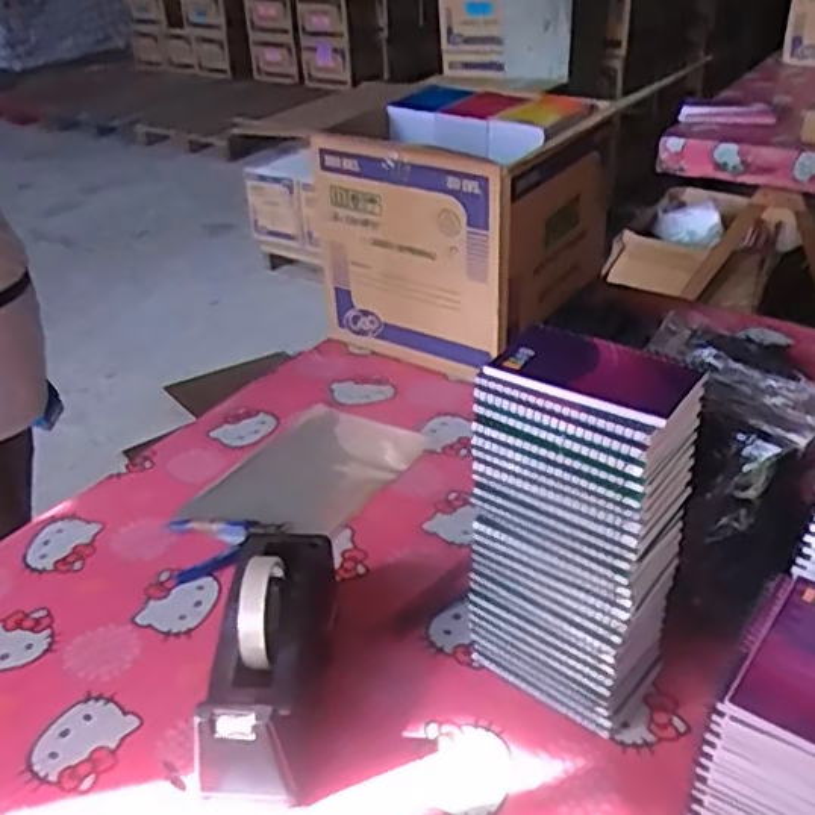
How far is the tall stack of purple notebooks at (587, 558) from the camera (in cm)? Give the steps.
Endpoints: (598, 339), (545, 705)
Actual size ≈ 28.4 cm
Apparent size = √((598 - 545)² + (705 - 339)²) = 370 px
Focal length ≈ 860 px
Depth = focal length × actual size / apparent size = 860 × 28.4 / 370 = 66.0 cm
